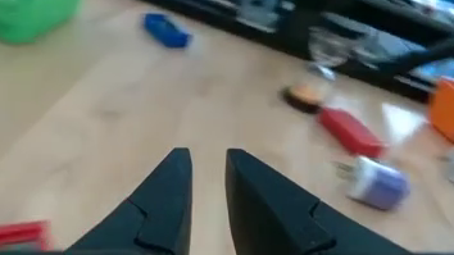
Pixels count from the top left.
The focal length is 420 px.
Q: If a zoomed-in crop is centered on the red timer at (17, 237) and I want it on the red block at (348, 130) instead, which way do I slide the crop, left or right?
A: right
Q: To set a cup down right next to the red timer, which side of the image should it go on, right or left?
A: left
Q: Treating the image as a 2D array with row 0 at the bottom, is the red block at (348, 130) in a higher-numbered row than the red timer?
A: yes
